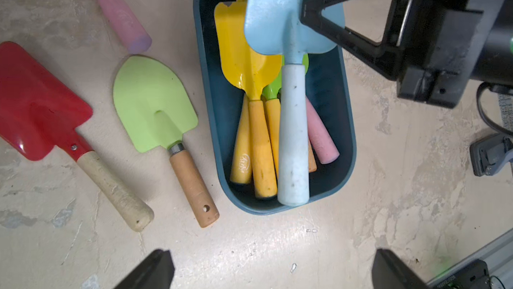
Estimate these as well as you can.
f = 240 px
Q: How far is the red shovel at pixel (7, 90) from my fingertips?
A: Roughly 279 millimetres.
